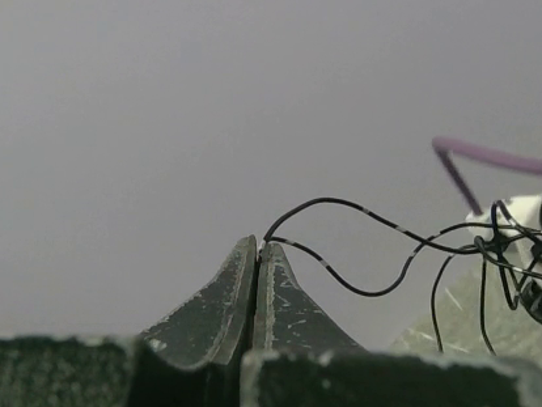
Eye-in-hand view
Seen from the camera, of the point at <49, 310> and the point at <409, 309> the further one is the point at <409, 309>.
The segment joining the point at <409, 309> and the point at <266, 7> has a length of 513 millimeters.
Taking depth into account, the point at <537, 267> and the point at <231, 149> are 431 millimeters apart.
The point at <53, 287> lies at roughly 654 millimeters from the camera.
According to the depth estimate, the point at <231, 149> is 699 millimeters from the camera.
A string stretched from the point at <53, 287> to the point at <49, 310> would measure 31 millimeters.
